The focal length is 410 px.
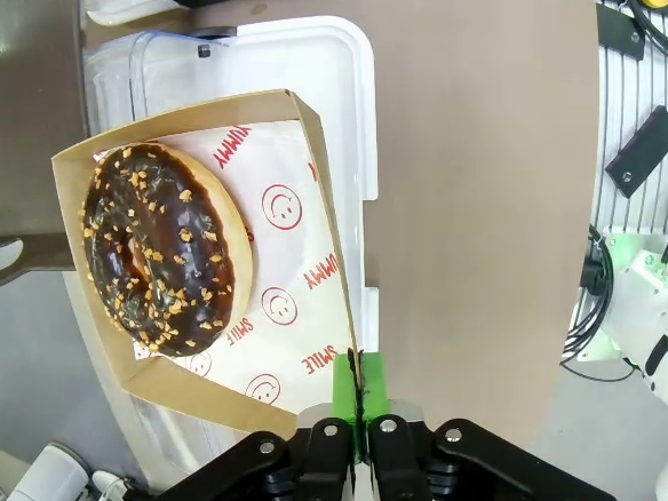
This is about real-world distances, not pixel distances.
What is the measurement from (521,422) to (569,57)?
0.483m

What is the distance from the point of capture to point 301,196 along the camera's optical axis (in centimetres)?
14.2

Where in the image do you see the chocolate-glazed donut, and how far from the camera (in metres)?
(162,246), 0.134 metres

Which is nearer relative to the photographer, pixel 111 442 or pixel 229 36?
pixel 229 36

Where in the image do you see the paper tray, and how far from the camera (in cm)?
[289,200], 14.3 cm

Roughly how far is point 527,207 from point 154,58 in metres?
0.429

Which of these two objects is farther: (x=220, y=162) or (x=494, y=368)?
(x=494, y=368)

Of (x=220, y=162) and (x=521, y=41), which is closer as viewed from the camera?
(x=220, y=162)

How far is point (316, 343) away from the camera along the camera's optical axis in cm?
16.0

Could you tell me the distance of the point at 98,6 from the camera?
35.7cm

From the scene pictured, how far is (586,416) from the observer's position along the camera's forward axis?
4.544 ft

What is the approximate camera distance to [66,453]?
219.5cm

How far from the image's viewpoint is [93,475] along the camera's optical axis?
7.444ft

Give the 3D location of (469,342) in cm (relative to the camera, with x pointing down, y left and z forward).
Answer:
(11.3, -16.7, 48.4)

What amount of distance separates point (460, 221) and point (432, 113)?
117mm

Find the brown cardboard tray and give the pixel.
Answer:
[325, 212]

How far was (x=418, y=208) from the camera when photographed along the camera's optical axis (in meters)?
0.429

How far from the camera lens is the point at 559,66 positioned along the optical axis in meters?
0.353

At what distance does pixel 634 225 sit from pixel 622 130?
0.153 metres

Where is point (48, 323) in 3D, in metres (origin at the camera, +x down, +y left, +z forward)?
(0.371, 1.471, 1.762)
